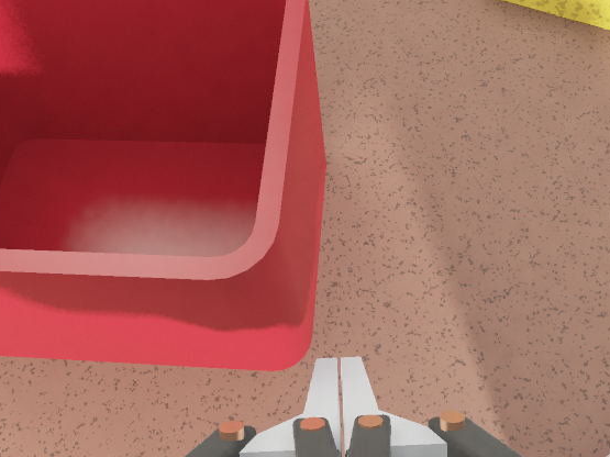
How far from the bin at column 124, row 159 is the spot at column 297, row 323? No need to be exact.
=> About 5 inches
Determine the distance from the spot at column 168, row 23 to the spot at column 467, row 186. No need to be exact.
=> About 5 inches
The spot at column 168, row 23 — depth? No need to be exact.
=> About 7 inches
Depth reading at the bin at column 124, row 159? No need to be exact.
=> About 9 inches
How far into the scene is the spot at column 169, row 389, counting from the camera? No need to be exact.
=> About 8 inches
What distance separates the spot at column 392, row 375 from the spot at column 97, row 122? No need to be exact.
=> About 6 inches
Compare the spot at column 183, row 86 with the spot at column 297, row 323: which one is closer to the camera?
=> The spot at column 297, row 323
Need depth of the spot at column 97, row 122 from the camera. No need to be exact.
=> About 9 inches
